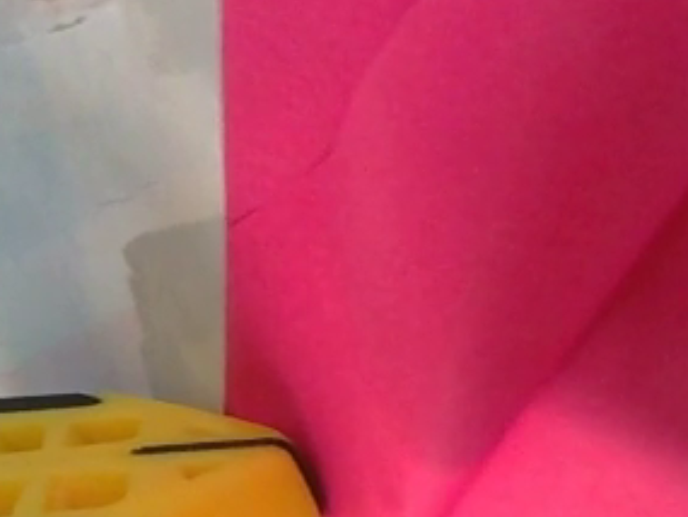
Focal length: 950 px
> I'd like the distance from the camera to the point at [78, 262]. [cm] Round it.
Depth: 16 cm.
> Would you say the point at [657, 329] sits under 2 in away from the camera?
no
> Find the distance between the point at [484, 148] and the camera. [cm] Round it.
The depth is 9 cm.
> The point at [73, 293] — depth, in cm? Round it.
Maybe 17 cm.
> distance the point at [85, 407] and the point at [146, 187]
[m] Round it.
Close to 0.04 m.
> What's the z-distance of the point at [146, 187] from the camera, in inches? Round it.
Depth: 6 in.
